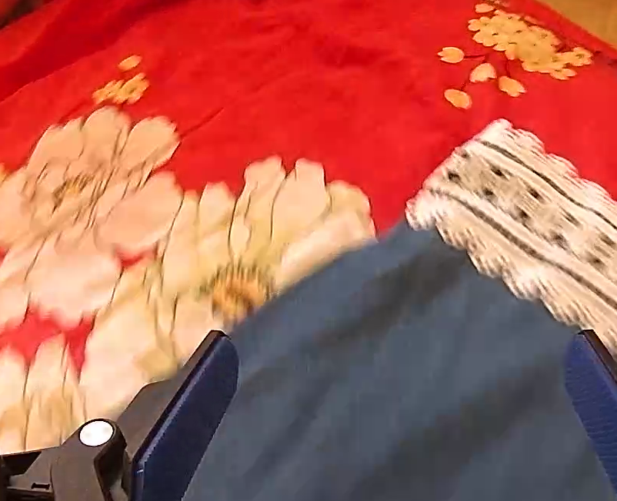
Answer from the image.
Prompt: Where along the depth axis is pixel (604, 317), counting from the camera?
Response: I'd say 6.0 inches.

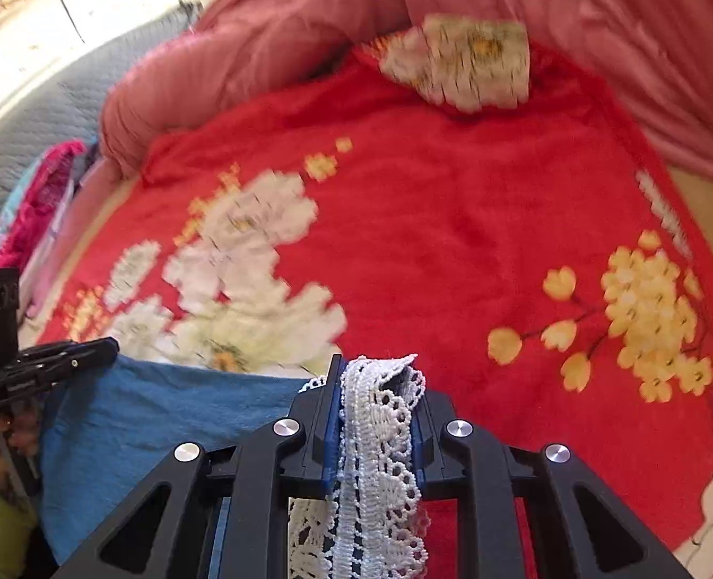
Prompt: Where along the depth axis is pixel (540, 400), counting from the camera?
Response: I'd say 4.6 inches.

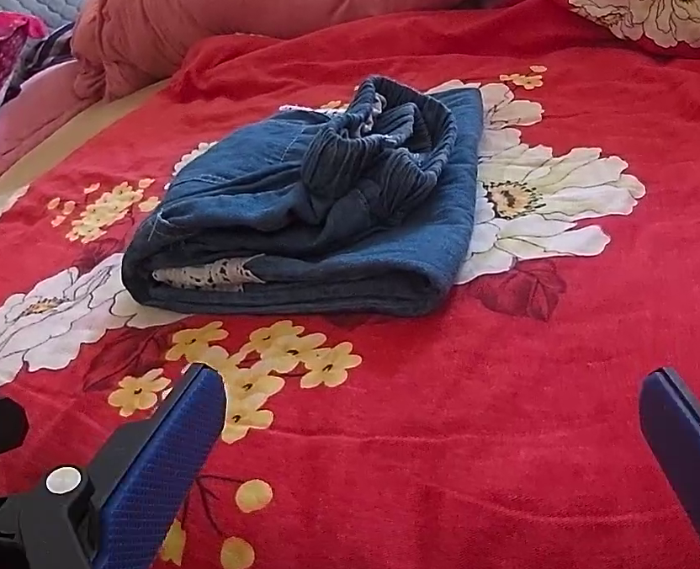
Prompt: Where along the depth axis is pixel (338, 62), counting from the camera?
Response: I'd say 22.4 inches.

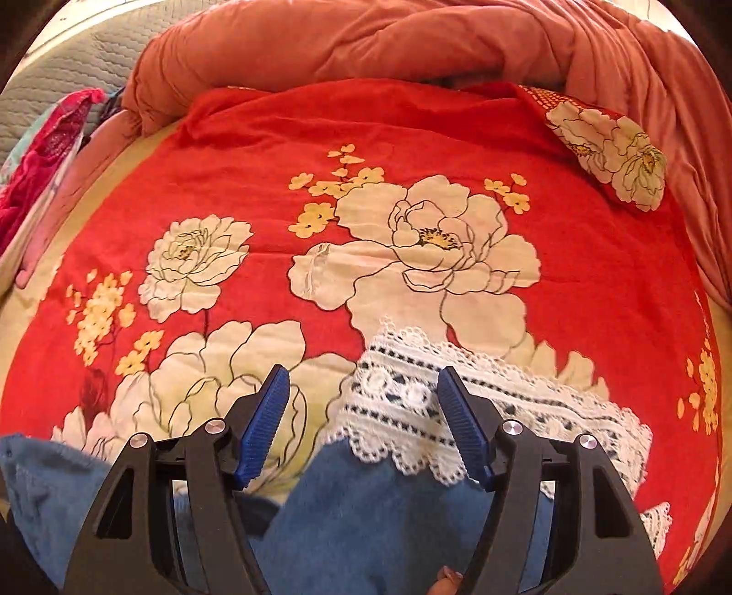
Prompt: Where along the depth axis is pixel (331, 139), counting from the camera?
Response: I'd say 10.9 inches.

